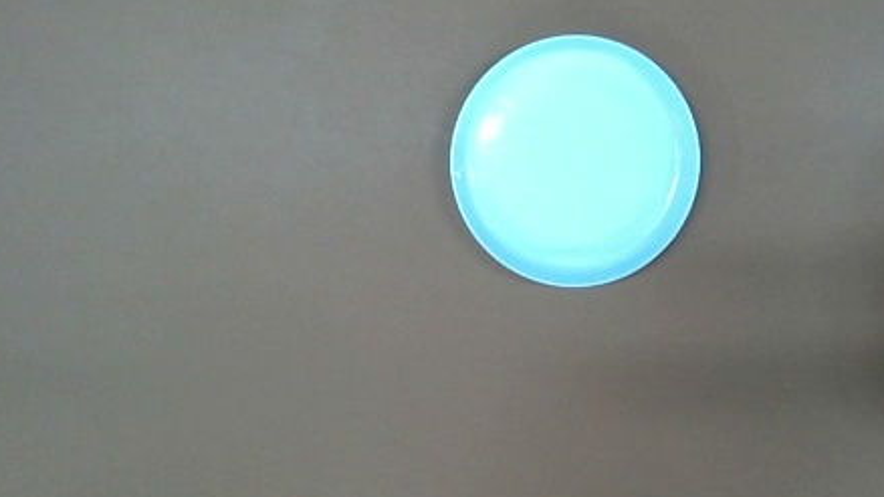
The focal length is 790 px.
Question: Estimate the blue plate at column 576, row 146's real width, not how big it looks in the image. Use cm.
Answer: 18.6

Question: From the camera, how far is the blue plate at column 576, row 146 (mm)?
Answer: 592

